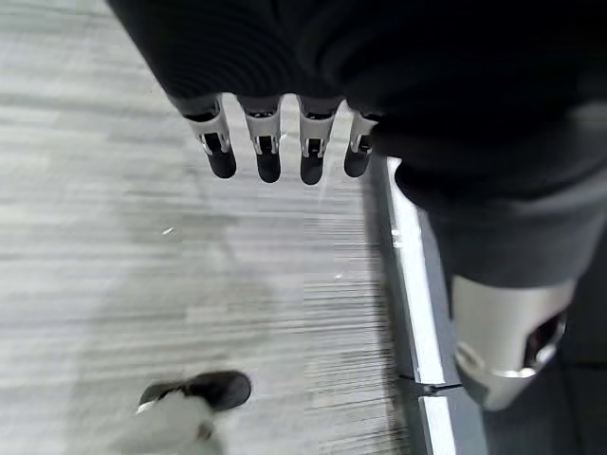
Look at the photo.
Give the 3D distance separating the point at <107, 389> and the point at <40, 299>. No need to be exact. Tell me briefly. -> approx 8 inches
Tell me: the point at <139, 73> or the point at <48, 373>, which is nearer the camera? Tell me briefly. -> The point at <48, 373>, it seems.
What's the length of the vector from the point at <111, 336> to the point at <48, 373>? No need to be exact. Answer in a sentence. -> It's about 4 inches.
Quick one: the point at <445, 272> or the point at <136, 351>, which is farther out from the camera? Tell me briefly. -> The point at <136, 351>, by depth.
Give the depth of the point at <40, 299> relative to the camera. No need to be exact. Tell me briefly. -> Close to 20 inches.
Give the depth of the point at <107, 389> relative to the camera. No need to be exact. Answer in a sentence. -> I'd estimate 19 inches.
